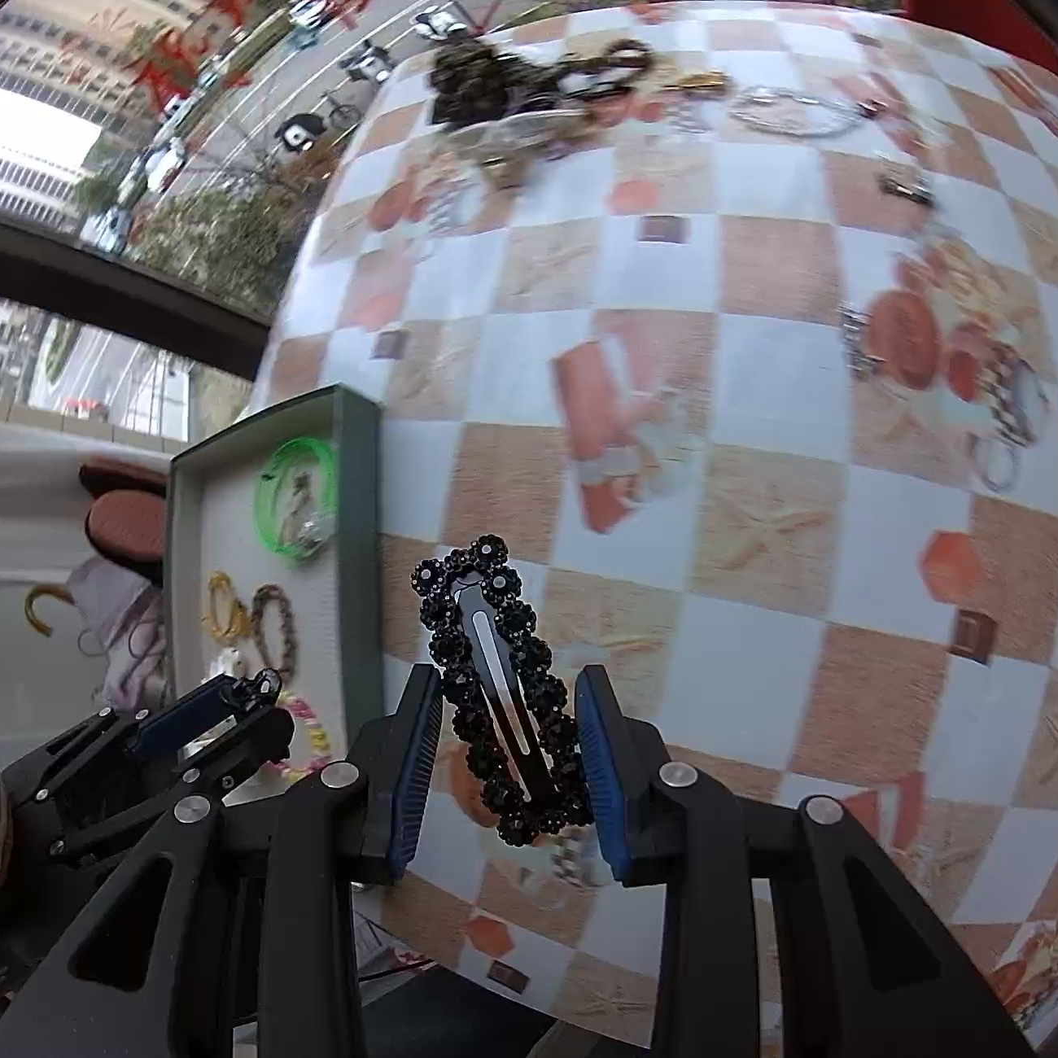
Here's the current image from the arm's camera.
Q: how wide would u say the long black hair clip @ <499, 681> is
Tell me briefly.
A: It measures about 0.025m.
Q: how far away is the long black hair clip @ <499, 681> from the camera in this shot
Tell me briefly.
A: Maybe 0.116m.
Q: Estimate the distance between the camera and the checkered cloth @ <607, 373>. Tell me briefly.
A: Around 0.228m.
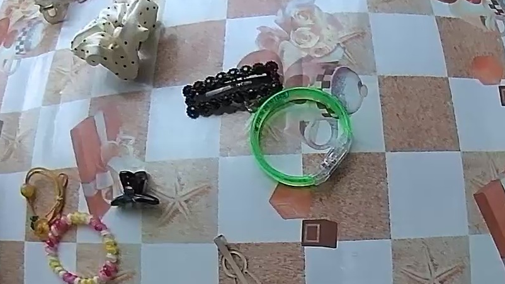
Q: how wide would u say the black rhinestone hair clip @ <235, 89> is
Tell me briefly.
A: It measures about 0.034m.
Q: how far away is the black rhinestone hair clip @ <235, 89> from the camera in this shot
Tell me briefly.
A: Maybe 0.298m.
